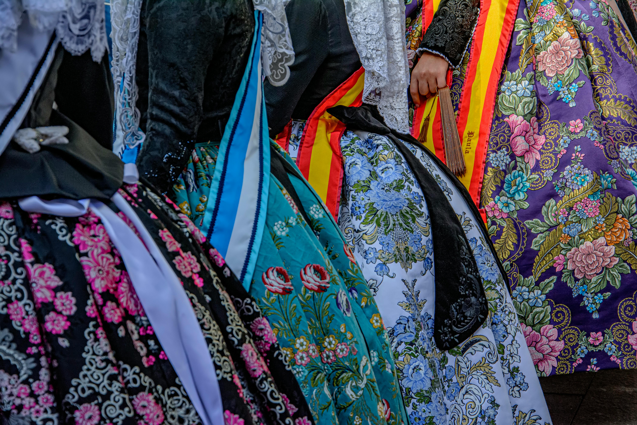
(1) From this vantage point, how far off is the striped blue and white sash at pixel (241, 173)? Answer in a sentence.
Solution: The striped blue and white sash at pixel (241, 173) sits 55.0 inches from the camera.
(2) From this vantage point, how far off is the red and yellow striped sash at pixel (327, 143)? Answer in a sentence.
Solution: The red and yellow striped sash at pixel (327, 143) sits 68.4 inches from the camera.
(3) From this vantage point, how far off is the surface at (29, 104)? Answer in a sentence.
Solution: The surface at (29, 104) sits 47.3 inches from the camera.
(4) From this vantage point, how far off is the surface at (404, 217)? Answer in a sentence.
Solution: The surface at (404, 217) sits 65.0 inches from the camera.
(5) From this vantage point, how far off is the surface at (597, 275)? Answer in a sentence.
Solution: The surface at (597, 275) sits 73.6 inches from the camera.
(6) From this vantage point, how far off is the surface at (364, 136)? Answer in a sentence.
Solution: The surface at (364, 136) sits 69.9 inches from the camera.
